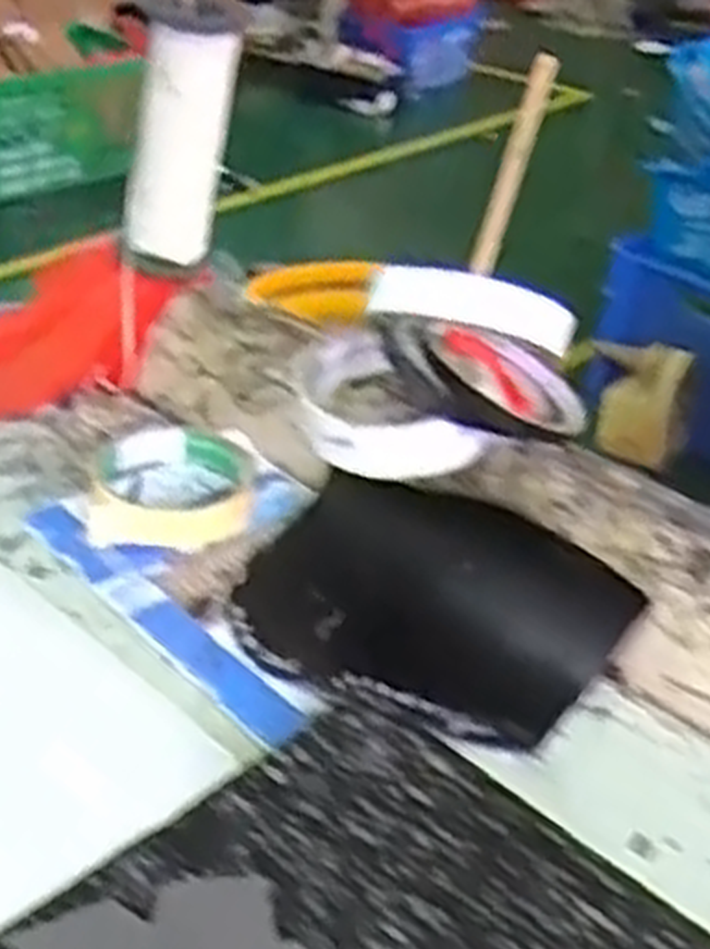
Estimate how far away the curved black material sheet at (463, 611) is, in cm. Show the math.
Endpoints: (265, 548), (606, 667)
Real size ≈ 16.7 cm
Apparent size = √((606 - 265)² + (667 - 548)²) = 361 px
Focal length ≈ 1270 px
Distance = focal length · real size / apparent size = 1270 · 16.7 / 361 = 58.8 cm
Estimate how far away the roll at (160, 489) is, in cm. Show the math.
Endpoints: (88, 489), (254, 488)
Real size ≈ 8.9 cm
Apparent size = √((254 - 88)² + (489 - 488)²) = 166 px
Distance = focal length · real size / apparent size = 1270 · 8.9 / 166 = 68.1 cm
